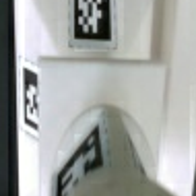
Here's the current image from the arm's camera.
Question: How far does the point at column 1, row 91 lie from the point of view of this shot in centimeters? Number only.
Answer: 20.0

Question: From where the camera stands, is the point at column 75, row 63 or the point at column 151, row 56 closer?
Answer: point at column 75, row 63

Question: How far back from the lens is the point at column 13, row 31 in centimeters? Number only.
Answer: 19.4

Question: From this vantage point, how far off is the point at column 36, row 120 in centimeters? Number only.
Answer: 19.1

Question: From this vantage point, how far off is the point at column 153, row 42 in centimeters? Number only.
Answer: 19.4

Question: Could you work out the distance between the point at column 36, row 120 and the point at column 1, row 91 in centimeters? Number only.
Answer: 2.6

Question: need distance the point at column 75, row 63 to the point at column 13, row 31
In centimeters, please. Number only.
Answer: 6.9

